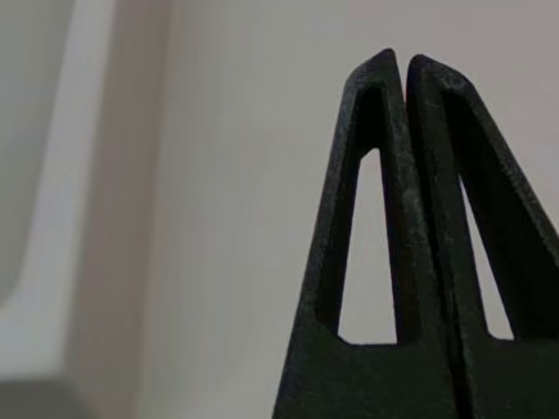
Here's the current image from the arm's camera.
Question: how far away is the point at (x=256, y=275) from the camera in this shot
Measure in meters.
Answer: 0.282 meters.

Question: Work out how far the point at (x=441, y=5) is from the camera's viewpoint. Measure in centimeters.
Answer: 33.7 centimeters.

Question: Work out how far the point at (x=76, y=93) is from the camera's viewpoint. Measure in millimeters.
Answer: 269 millimeters.

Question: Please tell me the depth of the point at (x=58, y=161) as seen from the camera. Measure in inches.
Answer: 10.0 inches.

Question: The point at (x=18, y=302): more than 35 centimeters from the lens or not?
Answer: No.

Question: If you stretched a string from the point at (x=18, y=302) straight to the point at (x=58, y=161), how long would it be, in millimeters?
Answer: 48 millimeters.

